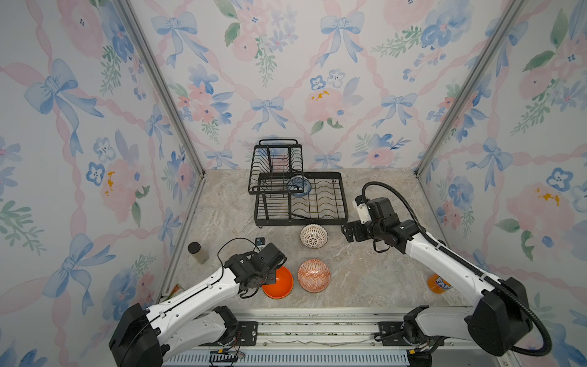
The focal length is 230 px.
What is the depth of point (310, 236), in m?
0.968
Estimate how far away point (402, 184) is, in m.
1.181
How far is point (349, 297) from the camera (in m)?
0.832
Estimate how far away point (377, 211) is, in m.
0.654
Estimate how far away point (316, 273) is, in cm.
85.9
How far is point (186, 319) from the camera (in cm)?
45.4
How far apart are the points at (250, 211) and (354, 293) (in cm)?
56.6
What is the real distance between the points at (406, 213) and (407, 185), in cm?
18.6
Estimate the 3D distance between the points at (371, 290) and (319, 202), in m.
0.434
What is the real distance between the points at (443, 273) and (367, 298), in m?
0.396
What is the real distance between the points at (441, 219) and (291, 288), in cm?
80.1
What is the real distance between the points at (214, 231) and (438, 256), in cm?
83.6
